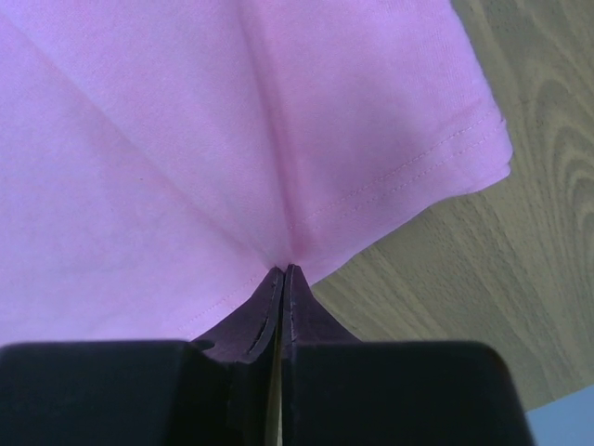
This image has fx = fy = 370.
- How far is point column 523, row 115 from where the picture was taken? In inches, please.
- 5.5 inches
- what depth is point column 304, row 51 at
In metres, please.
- 0.120 metres
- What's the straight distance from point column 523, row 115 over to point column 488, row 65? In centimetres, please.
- 2.7 centimetres
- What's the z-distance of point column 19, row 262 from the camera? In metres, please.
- 0.156 metres
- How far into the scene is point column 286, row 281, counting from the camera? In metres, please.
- 0.123 metres
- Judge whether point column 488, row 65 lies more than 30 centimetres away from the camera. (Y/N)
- N
